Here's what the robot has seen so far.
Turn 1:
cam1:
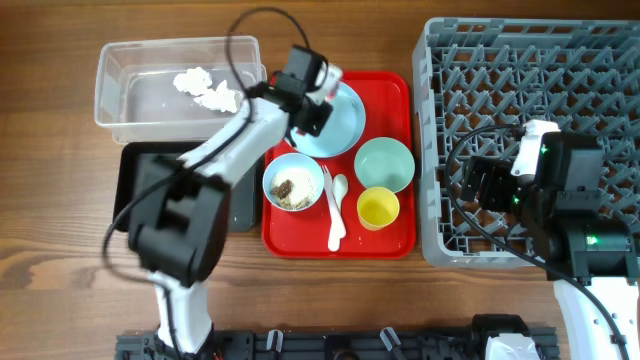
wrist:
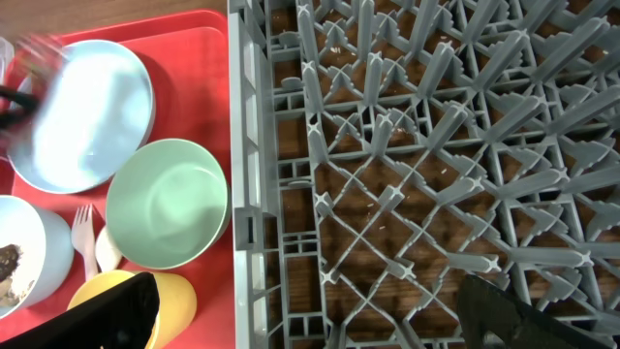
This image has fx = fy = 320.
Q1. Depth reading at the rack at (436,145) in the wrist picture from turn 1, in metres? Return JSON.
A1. {"estimate_m": 0.28}

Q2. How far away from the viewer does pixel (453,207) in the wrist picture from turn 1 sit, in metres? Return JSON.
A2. {"estimate_m": 0.28}

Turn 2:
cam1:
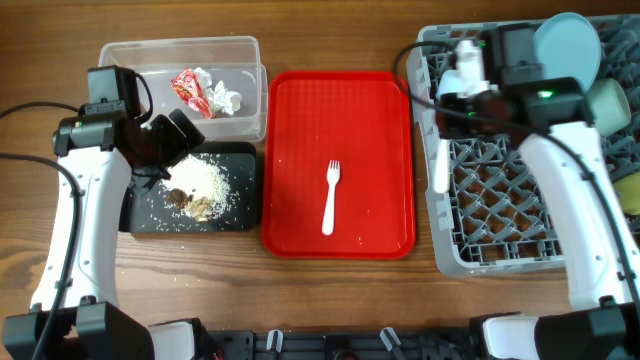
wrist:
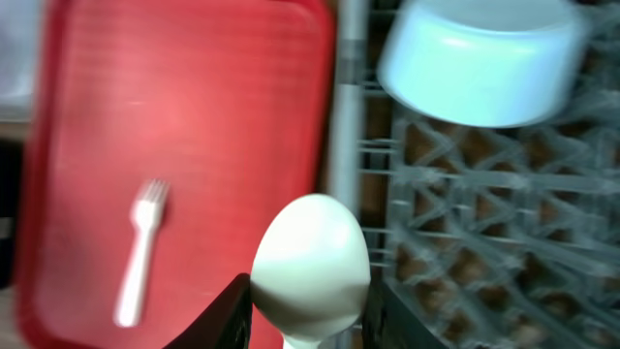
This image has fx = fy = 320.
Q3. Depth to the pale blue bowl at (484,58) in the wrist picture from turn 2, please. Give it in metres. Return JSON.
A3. {"estimate_m": 0.17}

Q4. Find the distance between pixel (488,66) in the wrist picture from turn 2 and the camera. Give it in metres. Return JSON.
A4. {"estimate_m": 0.17}

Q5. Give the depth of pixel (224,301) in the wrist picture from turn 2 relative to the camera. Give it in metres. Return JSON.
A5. {"estimate_m": 0.07}

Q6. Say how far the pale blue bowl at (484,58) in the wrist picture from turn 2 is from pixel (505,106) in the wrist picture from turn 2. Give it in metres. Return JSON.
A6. {"estimate_m": 0.03}

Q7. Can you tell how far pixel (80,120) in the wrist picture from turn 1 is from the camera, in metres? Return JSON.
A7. {"estimate_m": 0.37}

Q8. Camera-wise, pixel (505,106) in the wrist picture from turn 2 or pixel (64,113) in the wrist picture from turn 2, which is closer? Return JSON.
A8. {"estimate": "pixel (505,106) in the wrist picture from turn 2"}

